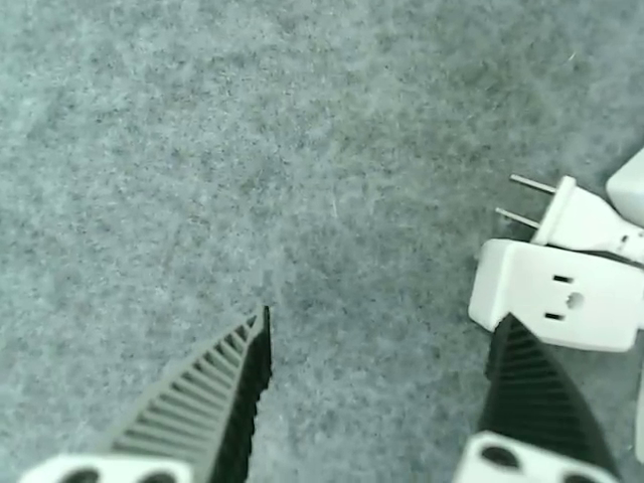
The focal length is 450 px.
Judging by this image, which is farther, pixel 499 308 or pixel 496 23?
pixel 496 23

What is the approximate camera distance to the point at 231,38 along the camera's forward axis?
6.22 inches

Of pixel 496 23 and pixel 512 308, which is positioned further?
pixel 496 23

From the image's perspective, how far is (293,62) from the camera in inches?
6.26

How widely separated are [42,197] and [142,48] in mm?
61

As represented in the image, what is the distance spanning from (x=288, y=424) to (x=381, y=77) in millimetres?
125

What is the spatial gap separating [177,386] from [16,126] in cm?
11.7

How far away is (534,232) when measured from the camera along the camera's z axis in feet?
0.531

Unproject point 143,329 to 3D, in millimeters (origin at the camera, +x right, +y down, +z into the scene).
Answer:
(-60, 30, 154)

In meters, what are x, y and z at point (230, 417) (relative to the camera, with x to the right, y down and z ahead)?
(-0.017, 0.033, 0.086)

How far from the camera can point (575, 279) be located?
141 millimetres

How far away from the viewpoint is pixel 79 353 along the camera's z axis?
153 millimetres

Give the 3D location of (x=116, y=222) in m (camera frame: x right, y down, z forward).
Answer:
(-0.069, -0.006, 0.154)

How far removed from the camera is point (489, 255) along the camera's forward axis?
15.0cm

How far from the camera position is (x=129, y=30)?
0.157m

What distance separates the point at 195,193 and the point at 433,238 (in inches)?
3.30

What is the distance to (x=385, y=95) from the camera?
0.161 meters

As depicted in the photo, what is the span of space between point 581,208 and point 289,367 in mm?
108

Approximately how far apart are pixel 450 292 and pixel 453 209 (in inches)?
1.14

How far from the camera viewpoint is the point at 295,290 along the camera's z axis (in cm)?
15.7
